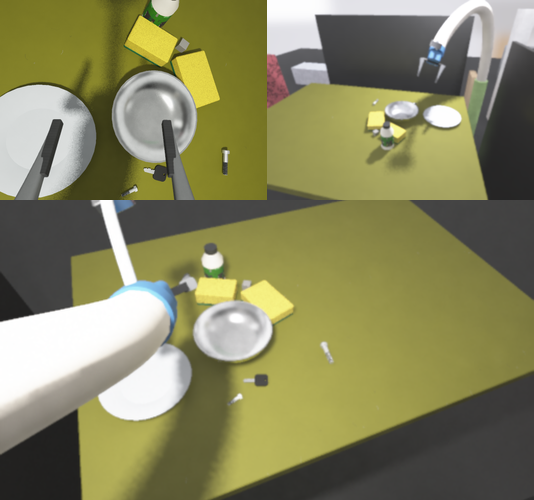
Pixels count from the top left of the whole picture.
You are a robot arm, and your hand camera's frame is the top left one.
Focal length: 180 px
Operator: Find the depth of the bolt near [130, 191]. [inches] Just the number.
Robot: 13.0
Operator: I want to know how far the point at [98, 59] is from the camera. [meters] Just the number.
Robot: 0.351
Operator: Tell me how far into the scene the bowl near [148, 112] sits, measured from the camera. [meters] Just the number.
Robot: 0.363
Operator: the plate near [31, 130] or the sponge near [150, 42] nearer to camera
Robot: plate
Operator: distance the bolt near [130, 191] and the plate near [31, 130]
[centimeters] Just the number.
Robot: 20.4
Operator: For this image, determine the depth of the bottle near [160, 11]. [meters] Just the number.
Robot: 0.320
